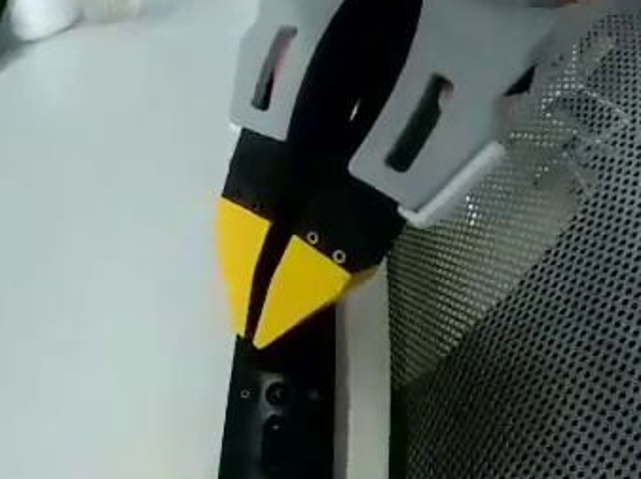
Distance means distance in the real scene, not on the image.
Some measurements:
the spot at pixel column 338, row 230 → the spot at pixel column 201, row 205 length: 12 centimeters
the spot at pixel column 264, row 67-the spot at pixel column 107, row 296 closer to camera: The spot at pixel column 264, row 67
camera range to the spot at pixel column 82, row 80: 31 centimeters
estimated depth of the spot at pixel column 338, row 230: 11 centimeters
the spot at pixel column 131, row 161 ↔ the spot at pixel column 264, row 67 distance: 15 centimeters
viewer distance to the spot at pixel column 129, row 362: 14 centimeters
